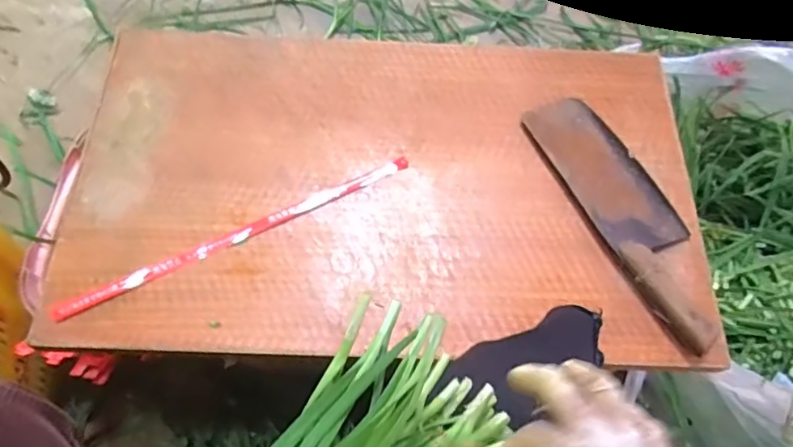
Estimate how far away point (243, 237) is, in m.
0.536
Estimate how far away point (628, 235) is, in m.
0.541
